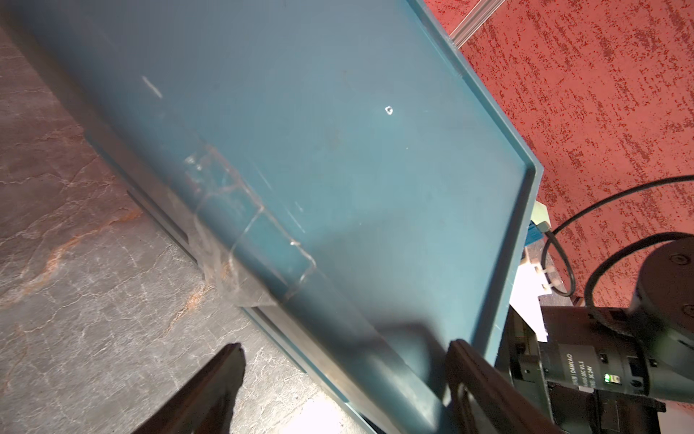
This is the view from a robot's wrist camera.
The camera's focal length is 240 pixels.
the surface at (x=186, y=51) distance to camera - 8 centimeters
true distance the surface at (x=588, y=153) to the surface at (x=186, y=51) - 77 centimeters
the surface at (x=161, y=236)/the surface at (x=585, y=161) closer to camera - the surface at (x=161, y=236)
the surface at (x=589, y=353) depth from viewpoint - 19 centimeters
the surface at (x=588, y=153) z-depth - 55 centimeters
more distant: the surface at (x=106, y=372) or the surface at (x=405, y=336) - the surface at (x=106, y=372)
